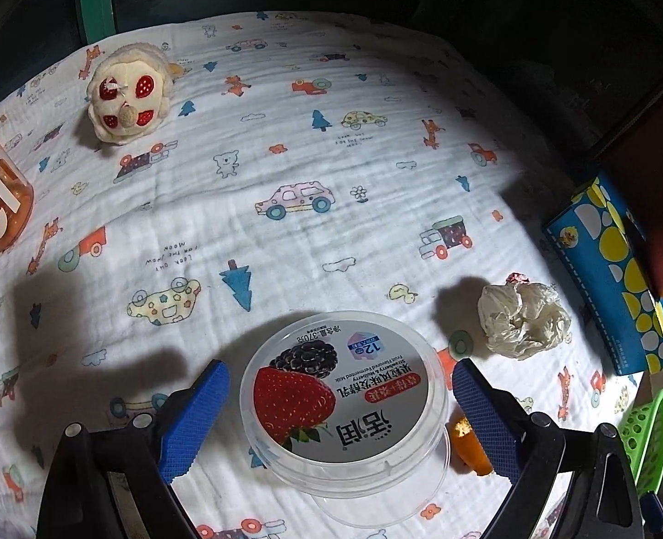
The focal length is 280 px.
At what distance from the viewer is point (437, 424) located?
9.1 centimetres

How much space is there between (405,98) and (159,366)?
1.142 ft

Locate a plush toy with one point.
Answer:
[127, 96]

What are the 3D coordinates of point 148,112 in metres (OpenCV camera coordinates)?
(-0.150, -0.131, 0.170)

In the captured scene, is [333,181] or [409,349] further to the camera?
[333,181]

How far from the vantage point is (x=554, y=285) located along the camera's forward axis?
0.215 m

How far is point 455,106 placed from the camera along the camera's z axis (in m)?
0.301

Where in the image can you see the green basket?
(647, 435)

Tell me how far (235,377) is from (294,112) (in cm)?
22.4

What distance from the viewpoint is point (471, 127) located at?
0.288 m

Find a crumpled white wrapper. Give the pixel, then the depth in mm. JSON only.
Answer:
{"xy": [523, 322], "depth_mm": 148}

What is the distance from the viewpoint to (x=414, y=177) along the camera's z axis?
0.739 feet

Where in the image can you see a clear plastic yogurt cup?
(347, 405)

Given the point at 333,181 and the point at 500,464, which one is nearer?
the point at 500,464

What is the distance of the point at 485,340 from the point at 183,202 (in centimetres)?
23.4

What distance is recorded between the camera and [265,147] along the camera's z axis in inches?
8.17

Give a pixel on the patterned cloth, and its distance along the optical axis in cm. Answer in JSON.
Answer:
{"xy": [294, 164], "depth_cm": 20.6}

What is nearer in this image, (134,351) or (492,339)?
(134,351)

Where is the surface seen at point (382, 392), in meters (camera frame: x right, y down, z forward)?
(0.019, 0.047, 0.100)

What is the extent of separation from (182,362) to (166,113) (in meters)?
0.206

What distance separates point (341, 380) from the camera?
106mm

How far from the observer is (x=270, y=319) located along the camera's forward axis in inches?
6.21

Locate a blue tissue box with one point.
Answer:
(615, 283)
